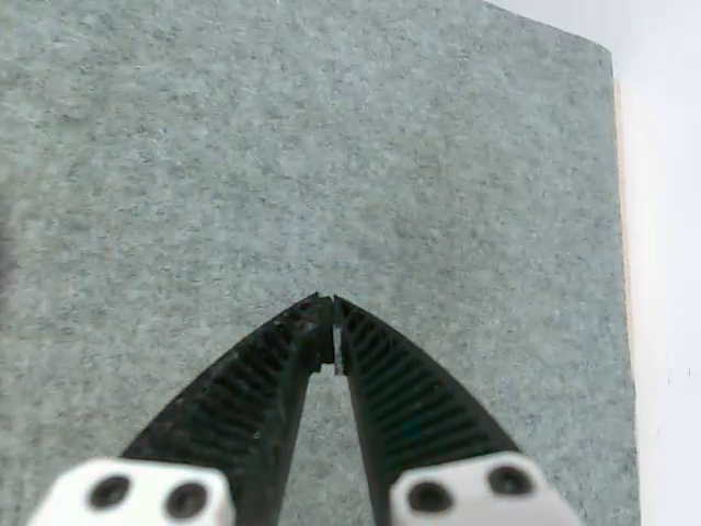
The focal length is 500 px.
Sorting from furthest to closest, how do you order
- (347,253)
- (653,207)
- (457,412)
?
1. (653,207)
2. (347,253)
3. (457,412)

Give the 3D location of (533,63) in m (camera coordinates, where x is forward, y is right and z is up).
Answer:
(0.401, 0.152, 0.155)

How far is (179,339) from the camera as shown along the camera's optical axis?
0.854 ft

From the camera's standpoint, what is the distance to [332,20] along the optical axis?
330 mm

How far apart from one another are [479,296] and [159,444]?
0.954 ft

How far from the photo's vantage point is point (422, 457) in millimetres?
83

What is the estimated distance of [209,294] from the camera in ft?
0.888

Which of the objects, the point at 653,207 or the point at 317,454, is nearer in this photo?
the point at 317,454

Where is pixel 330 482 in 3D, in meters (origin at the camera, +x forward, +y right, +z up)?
(0.284, -0.008, -0.129)

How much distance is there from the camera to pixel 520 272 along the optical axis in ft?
1.201

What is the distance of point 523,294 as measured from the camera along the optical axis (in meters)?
0.364

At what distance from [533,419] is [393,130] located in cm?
22.2

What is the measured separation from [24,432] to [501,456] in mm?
231

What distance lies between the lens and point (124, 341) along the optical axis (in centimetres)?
25.0

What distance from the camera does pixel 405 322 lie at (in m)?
0.319

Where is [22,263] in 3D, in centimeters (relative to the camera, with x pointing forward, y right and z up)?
(23.7, -15.3, -0.4)

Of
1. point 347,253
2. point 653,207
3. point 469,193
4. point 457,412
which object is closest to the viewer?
point 457,412

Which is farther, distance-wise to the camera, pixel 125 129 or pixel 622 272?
pixel 622 272

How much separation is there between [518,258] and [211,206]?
0.223 metres

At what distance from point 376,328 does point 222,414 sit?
0.143 ft

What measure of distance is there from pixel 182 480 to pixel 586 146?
0.422 meters

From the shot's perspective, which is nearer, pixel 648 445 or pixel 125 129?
pixel 125 129

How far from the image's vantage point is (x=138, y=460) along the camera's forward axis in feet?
0.262
